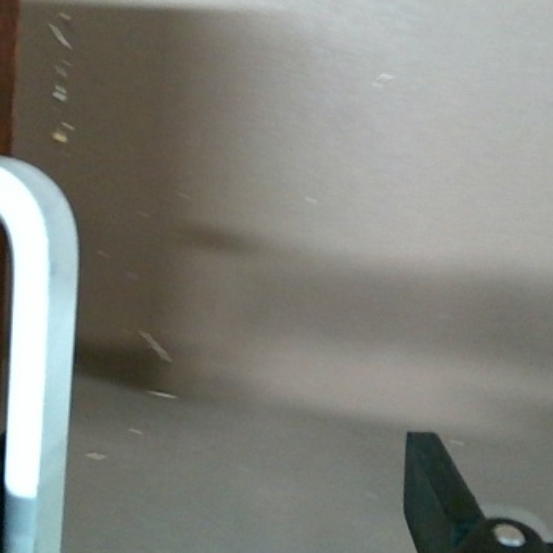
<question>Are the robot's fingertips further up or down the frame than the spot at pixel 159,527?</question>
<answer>In the frame, the robot's fingertips appear further up.</answer>
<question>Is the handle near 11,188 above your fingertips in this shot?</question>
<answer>Yes.</answer>
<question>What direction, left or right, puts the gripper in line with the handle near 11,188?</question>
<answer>I'd say left.</answer>
